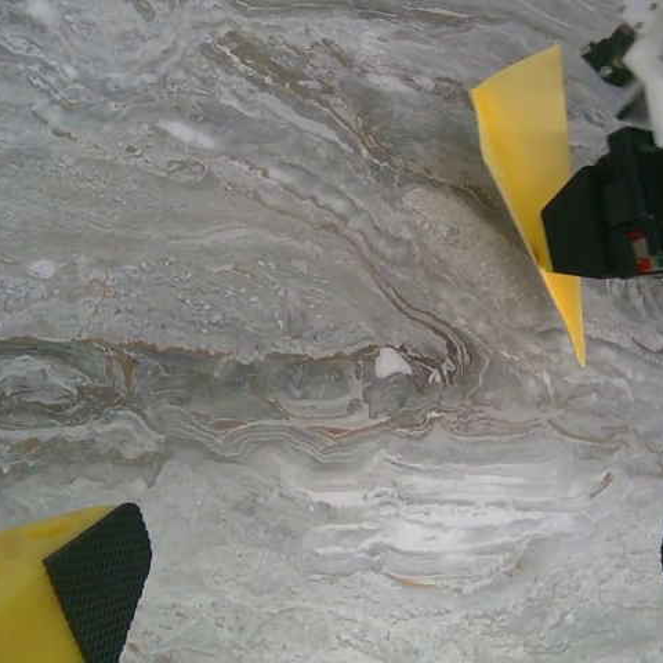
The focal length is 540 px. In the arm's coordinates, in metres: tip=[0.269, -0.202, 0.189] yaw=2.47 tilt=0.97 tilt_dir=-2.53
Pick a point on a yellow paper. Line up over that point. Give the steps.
Yellow paper: at (521, 102)
Going straight down, the gripper lands at: (258, 579)
Offset right in the image ≈ 0.117 m
Offset up in the image ≈ 0.263 m
Image right, in the arm's axes = (cos(yaw), sin(yaw)) = (cos(2.47), sin(2.47)) = (-0.783, 0.622)
Image up, in the arm's axes = (-sin(yaw), cos(yaw)) = (-0.622, -0.783)
Move = offset right * image right + offset up * image up = 0.117 * (-0.783, 0.622) + 0.263 * (-0.622, -0.783) = (-0.255, -0.133) m
Goal = tip + move = (0.269, -0.202) + (-0.255, -0.133) = (0.014, -0.335) m
Distance to move = sqrt((-0.255)^2 + (-0.133)^2) = 0.288 m
Already lined up (within 0.02 m)? 0.288 >= 0.02, so no
